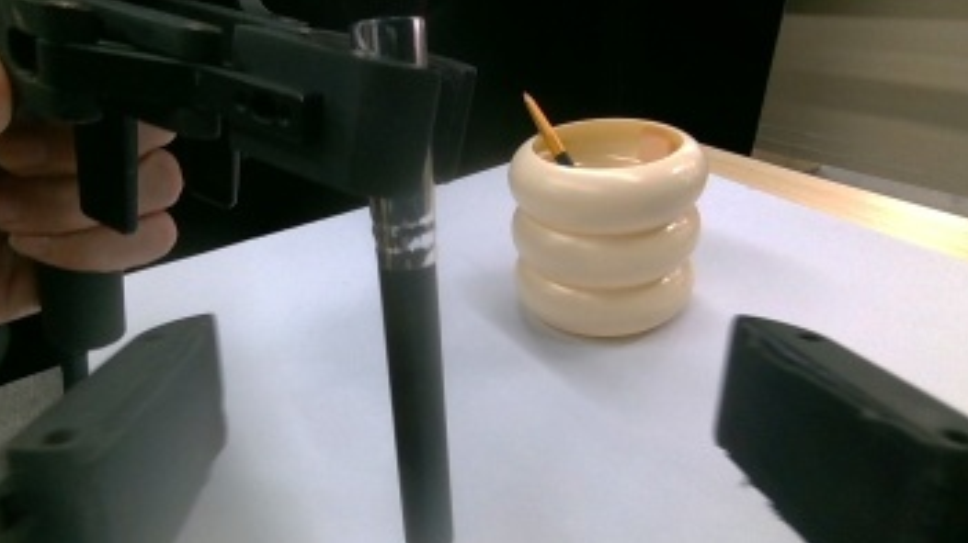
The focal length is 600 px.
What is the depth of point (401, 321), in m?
0.121
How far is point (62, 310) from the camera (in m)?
0.191
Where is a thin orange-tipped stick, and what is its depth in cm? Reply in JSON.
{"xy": [547, 133], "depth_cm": 33.5}
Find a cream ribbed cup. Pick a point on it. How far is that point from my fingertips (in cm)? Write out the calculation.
Where the fingertips would meet: pixel (465, 339), depth ≈ 11.2 cm
Cream ribbed cup: pixel (608, 213), depth ≈ 28.6 cm
Forward = object depth − fingertip depth = 28.6 − 11.2 = 17.4 cm
Right of the fingertips ≈ 8.2 cm
Down from the fingertips ≈ -5.0 cm
Total distance = √(forward² + right² + down²) = √(17.4² + 8.2² + (-5.0)²) = 19.9 cm
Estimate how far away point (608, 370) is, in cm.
31.1
